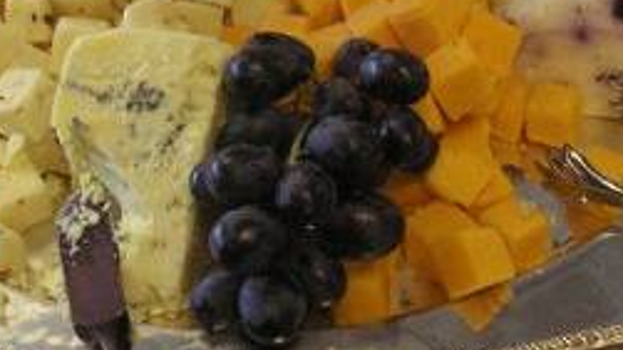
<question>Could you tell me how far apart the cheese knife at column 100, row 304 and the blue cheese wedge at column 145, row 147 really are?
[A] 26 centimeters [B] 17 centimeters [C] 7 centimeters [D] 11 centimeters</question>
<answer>[C]</answer>
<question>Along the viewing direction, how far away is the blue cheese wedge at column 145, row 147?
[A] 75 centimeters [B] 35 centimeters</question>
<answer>[A]</answer>
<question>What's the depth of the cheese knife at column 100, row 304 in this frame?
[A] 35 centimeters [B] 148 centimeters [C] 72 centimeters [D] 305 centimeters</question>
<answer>[C]</answer>
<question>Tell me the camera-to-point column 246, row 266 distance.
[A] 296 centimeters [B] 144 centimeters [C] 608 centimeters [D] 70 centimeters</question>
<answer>[D]</answer>
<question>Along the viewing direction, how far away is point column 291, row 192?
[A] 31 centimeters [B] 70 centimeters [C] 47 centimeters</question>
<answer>[B]</answer>
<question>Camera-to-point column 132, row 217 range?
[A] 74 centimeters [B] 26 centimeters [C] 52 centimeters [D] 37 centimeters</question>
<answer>[A]</answer>
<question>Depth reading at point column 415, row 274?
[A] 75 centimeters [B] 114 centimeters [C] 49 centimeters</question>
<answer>[A]</answer>
